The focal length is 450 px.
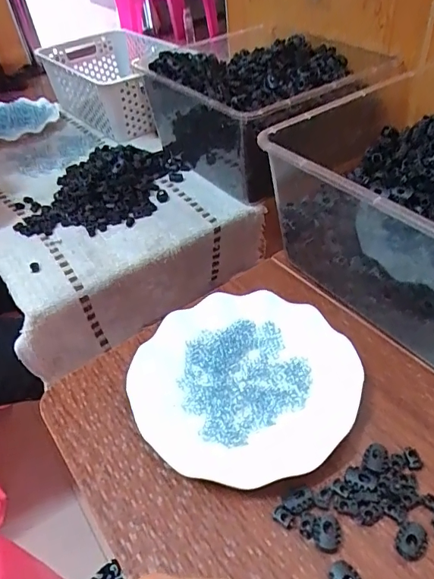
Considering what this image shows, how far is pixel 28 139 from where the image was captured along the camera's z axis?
0.793m

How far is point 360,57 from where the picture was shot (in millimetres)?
713

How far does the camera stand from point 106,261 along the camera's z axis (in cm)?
56.2

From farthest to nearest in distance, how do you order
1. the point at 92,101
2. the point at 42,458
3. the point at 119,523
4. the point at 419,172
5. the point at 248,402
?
the point at 42,458, the point at 92,101, the point at 419,172, the point at 248,402, the point at 119,523

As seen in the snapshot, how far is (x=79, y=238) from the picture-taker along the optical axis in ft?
1.967

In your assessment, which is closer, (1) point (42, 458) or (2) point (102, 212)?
(2) point (102, 212)

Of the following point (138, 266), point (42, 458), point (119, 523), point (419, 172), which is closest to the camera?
point (119, 523)

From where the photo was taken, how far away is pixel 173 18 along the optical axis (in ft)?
7.117

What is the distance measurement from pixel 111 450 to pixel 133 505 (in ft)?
0.163

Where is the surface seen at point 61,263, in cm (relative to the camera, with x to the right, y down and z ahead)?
(-19.9, -3.4, 57.4)

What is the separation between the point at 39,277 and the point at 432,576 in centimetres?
49.1

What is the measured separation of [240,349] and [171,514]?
0.147 m

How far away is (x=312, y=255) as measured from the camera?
45.5 centimetres

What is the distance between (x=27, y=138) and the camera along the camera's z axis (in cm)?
79.4

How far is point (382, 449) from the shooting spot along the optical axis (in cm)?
33.5

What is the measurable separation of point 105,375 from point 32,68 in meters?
1.726

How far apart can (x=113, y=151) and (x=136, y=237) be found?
166 millimetres

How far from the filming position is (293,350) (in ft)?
1.331

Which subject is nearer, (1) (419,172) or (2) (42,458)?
(1) (419,172)

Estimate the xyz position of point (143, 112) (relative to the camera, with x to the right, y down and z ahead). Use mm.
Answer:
(-122, -296, 749)

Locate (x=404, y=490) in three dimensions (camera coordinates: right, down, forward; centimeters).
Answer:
(13.2, 14.1, 31.4)

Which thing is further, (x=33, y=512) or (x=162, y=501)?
(x=33, y=512)

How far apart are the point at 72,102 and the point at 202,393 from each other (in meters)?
0.736
